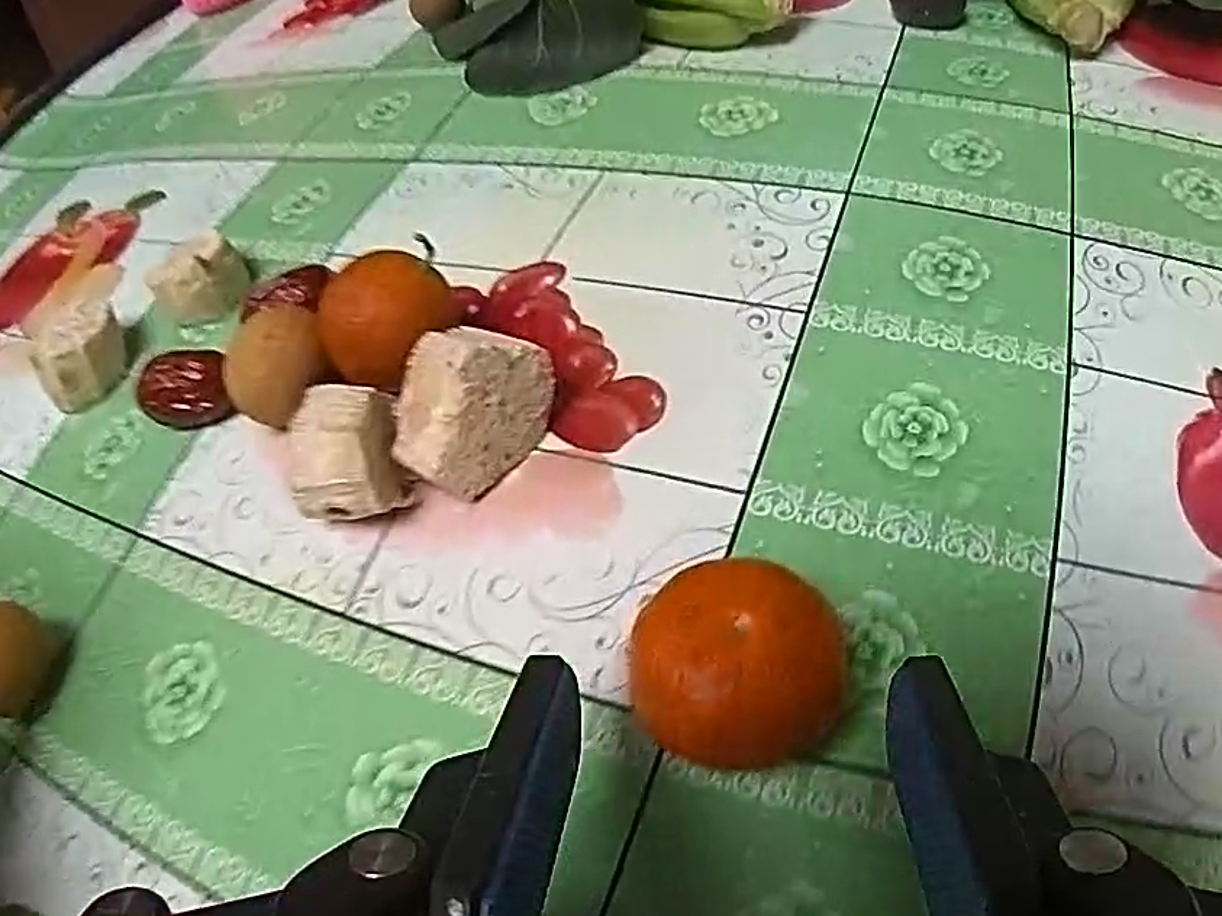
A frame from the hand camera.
i need the depth for the mandarin near <738, 661>
[metres]
0.122 metres, roughly.
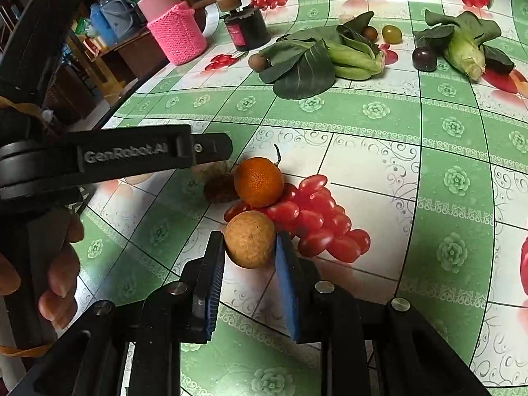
i need the depth for the tan round fruit near <250, 239>
[metres]
0.110 metres, roughly.
